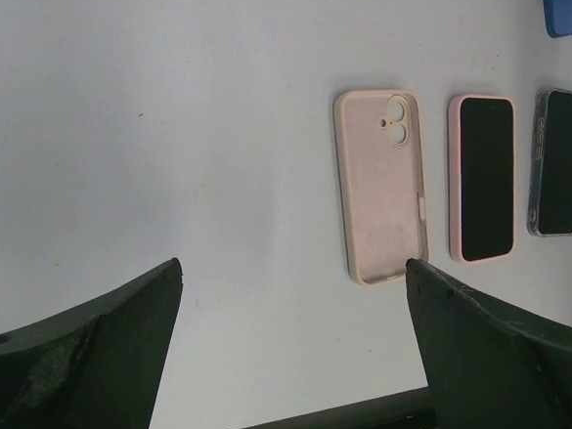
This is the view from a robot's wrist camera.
<question>What's the range from the camera to the blue phone at (567,11)? [inches] Digits only.</question>
<answer>14.9</answer>
<question>Report the depth value at the surface at (272,108). [inches] Digits only.</question>
<answer>10.5</answer>
<question>Distance between the blue phone at (567,11) and the surface at (556,171) please
[inches] Digits only.</question>
<answer>6.3</answer>
<question>what is distance between the surface at (342,98) and the surface at (218,375)
[inches] Digits only.</question>
<answer>8.6</answer>
